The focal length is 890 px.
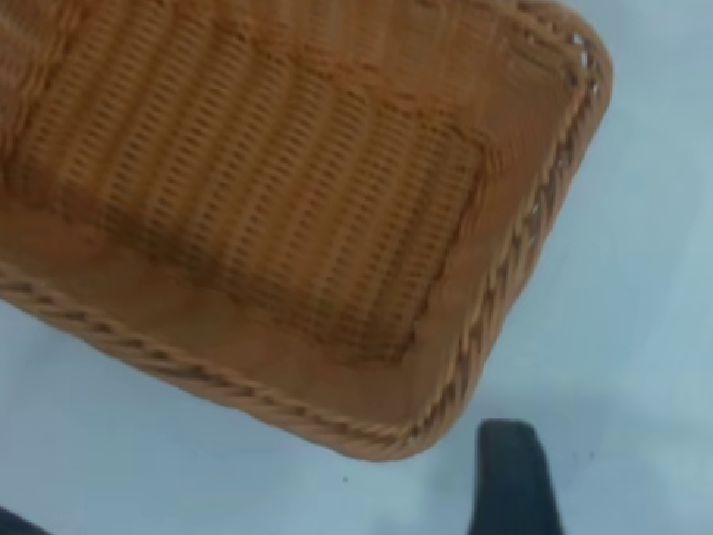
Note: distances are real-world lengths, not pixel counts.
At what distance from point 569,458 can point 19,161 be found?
0.988ft

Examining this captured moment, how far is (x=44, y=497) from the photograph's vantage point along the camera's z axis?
42.8 cm

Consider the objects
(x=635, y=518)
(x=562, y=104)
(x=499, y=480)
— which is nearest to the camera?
(x=499, y=480)

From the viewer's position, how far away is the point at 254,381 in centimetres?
34.7

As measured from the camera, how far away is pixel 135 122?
44.2 cm

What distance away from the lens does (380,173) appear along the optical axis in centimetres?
43.0

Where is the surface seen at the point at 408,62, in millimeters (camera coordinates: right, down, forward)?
(24, -96, 415)

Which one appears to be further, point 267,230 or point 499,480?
point 267,230

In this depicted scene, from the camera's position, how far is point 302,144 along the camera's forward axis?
1.430 feet

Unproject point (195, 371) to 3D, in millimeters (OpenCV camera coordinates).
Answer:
(-63, 41, 348)

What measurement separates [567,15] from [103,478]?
295 mm

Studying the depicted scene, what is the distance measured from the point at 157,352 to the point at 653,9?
0.295m

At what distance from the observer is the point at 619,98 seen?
1.451 ft

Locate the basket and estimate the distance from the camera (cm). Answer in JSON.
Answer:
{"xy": [191, 368], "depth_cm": 34.9}

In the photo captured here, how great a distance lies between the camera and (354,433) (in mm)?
334

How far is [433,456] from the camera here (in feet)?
1.379

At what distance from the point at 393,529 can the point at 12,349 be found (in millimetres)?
204

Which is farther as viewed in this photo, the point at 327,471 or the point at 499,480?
the point at 327,471
